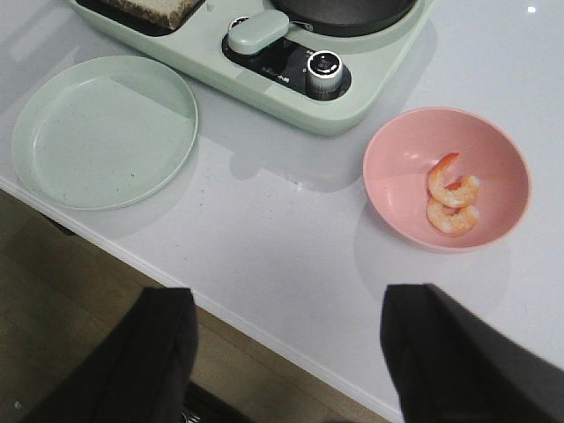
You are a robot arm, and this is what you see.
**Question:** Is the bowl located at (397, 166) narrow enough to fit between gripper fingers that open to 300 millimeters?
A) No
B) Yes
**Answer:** B) Yes

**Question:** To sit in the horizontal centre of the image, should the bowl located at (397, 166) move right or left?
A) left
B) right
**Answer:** A) left

